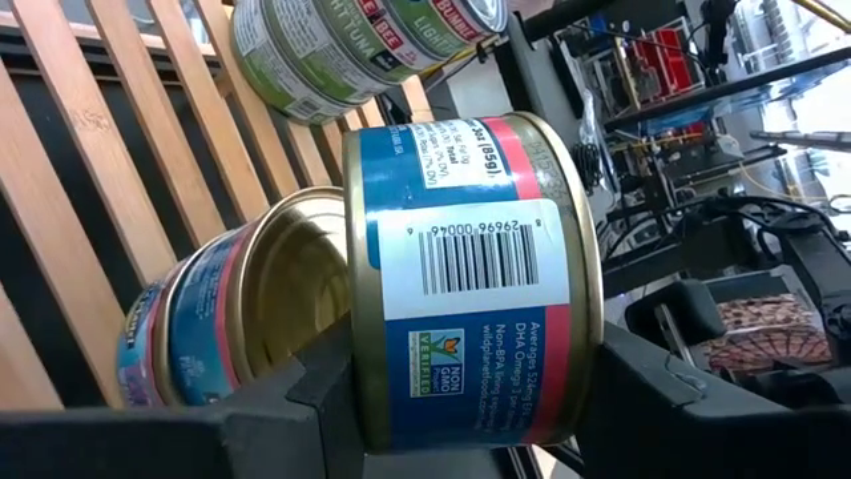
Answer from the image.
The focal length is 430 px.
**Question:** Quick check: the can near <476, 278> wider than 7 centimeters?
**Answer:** no

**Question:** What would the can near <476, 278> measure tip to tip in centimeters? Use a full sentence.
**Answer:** The length of the can near <476, 278> is about 6.7 centimeters.

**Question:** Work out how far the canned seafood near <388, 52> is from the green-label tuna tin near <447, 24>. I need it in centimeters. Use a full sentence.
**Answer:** Going straight from the canned seafood near <388, 52> to the green-label tuna tin near <447, 24> covers 3.2 centimeters.

